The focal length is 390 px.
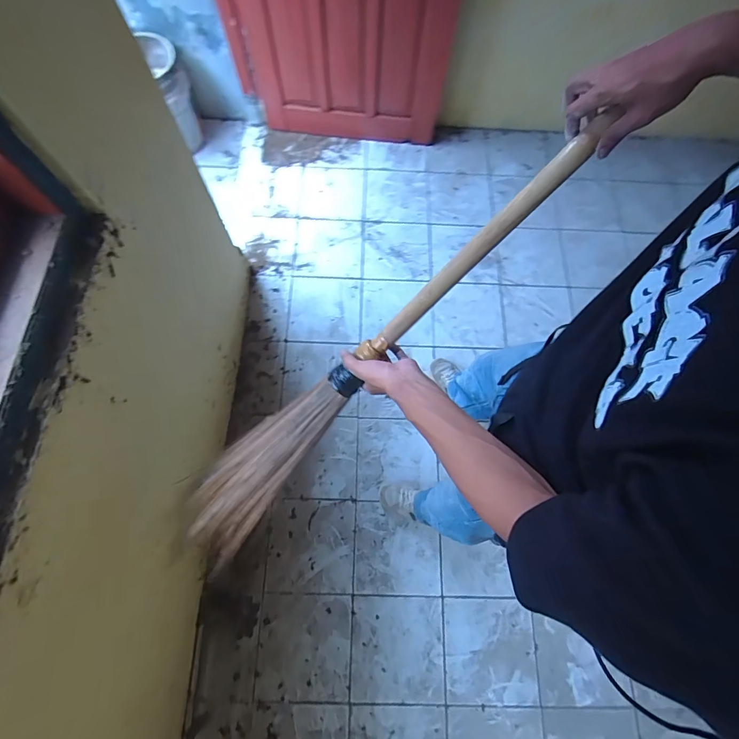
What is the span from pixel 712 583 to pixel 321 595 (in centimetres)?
131.8

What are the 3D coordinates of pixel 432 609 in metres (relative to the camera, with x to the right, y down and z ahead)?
(0.208, 0.795, 1.299)

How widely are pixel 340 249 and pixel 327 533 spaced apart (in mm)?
1160

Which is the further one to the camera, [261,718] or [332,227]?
[332,227]

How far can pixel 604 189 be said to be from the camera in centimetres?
188.0

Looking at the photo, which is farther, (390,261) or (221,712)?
(390,261)

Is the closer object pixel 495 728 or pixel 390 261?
pixel 495 728

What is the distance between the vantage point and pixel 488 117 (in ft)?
6.362

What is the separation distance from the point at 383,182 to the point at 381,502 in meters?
1.442

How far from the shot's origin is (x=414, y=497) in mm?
1338

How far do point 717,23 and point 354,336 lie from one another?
1305 mm

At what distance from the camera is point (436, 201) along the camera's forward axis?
1.843 meters

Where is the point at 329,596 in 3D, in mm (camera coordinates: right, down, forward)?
(-132, 753, 1304)

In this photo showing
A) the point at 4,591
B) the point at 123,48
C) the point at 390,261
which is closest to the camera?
the point at 4,591

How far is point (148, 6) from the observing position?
4.800ft

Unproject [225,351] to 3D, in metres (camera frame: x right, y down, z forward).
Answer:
(-0.504, -0.063, 1.373)

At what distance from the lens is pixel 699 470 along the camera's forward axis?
0.237 m

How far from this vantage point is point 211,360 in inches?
51.58

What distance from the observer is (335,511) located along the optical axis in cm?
139.3

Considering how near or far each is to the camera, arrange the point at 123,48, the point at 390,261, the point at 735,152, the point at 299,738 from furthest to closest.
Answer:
the point at 735,152, the point at 390,261, the point at 299,738, the point at 123,48

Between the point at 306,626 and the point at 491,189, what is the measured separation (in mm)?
1997

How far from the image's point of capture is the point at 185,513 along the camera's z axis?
773 millimetres

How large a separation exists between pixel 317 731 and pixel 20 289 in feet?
4.611
